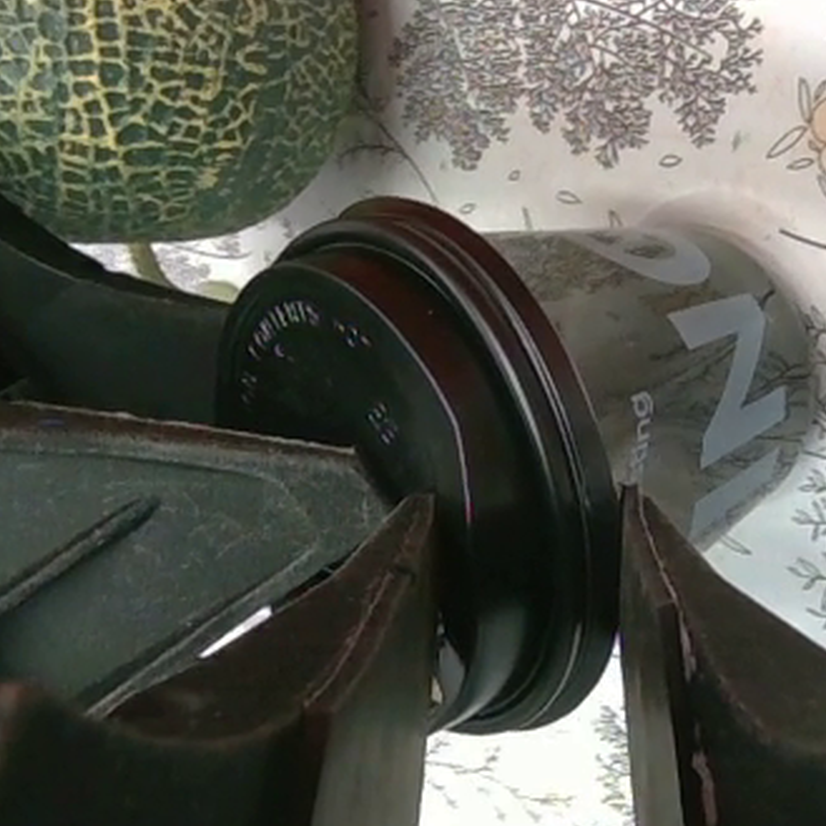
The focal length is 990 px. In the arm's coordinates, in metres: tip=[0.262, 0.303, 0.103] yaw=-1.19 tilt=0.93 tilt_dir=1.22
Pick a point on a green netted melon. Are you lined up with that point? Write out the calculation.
Green netted melon: pixel (101, 6)
Where the gripper would land if it went straight down: (695, 451)
Error right in the image ≈ -0.124 m
Error up in the image ≈ 0.079 m
Image right, in the arm's axes = (cos(yaw), sin(yaw)) = (cos(-1.19), sin(-1.19)) = (0.372, -0.928)
Image up, in the arm's axes = (-sin(yaw), cos(yaw)) = (0.928, 0.372)
Move = error right × image right + error up × image up = -0.124 × (0.372, -0.928) + 0.079 × (0.928, 0.372) = (0.027, 0.144) m
New position = tip + move = (0.262, 0.303) + (0.027, 0.144) = (0.289, 0.447) m
Distance to move = √(0.027² + 0.144²) = 0.147 m
Lined up (within 0.02 m)? 0.147 ≥ 0.02, so no
